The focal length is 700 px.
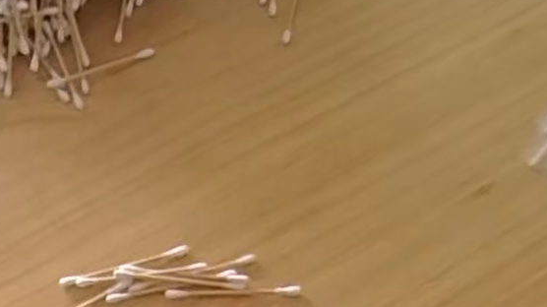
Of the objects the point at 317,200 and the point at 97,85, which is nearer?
the point at 317,200

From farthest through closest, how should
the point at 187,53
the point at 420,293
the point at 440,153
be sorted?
the point at 187,53 → the point at 440,153 → the point at 420,293

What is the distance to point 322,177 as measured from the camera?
41.6cm

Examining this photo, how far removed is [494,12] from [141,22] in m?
0.24

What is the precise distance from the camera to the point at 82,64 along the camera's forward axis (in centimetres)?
46.0

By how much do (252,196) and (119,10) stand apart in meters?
0.17

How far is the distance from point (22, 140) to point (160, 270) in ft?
0.43

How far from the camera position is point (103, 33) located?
0.47m

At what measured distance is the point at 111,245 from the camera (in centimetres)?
39.9

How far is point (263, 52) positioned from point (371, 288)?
17.4 centimetres

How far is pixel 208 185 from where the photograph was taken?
1.371 feet

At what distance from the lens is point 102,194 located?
418 millimetres

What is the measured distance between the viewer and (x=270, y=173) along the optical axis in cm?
41.9

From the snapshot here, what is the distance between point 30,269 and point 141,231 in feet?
0.22

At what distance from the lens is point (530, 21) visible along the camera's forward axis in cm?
47.3

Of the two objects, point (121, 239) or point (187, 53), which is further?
point (187, 53)

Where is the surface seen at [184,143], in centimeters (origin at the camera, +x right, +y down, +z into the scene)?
(-5.5, -0.6, 43.1)

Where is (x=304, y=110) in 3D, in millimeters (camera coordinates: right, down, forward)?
(19, -27, 439)

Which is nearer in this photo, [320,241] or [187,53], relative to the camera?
[320,241]

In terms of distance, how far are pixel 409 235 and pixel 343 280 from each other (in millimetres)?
47

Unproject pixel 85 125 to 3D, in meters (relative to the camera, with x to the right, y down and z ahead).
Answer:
(-0.120, -0.018, 0.438)

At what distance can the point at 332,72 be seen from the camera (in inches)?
17.85

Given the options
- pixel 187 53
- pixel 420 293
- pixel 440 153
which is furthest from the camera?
pixel 187 53
